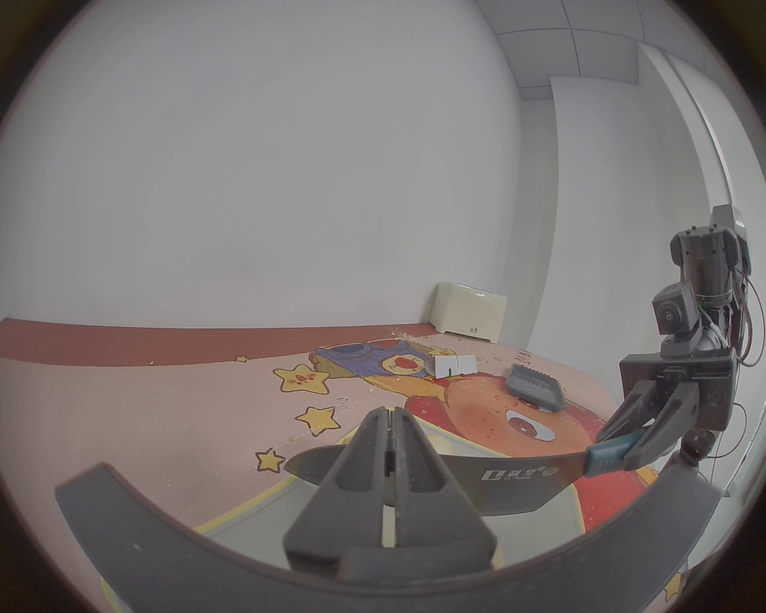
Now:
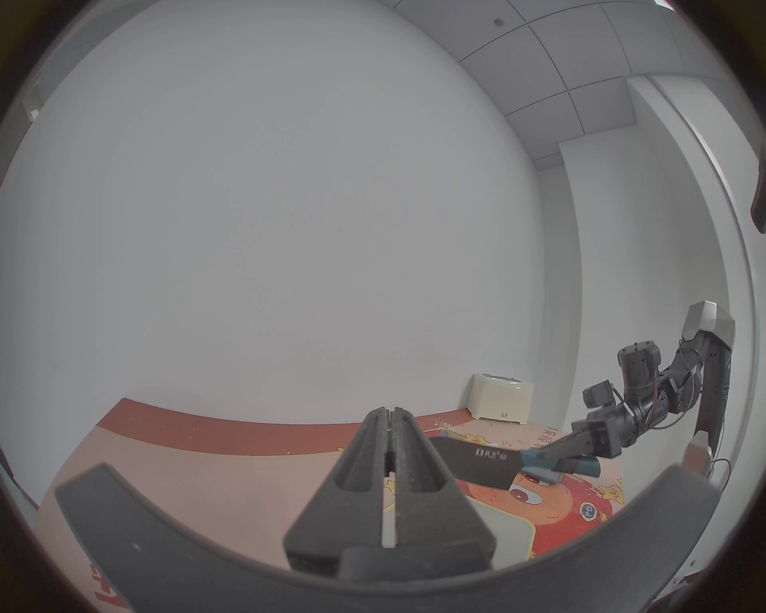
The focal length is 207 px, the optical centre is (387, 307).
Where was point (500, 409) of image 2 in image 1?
[468, 325]
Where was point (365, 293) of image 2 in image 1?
[291, 139]
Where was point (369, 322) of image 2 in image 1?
[295, 181]
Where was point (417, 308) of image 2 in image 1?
[368, 178]
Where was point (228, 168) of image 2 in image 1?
out of view
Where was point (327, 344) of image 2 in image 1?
[227, 207]
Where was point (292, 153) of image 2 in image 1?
out of view
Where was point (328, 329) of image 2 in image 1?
[230, 183]
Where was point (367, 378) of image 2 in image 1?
[293, 265]
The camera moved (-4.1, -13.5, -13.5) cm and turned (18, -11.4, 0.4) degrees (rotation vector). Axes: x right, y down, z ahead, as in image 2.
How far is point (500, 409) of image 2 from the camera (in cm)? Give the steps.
Same point in image 1: (468, 325)
Lens distortion: too large to triangulate
Depth ≈ 63.8 cm
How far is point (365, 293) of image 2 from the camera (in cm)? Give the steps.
Same point in image 1: (291, 139)
Lens distortion: too large to triangulate
Depth ≈ 47.8 cm
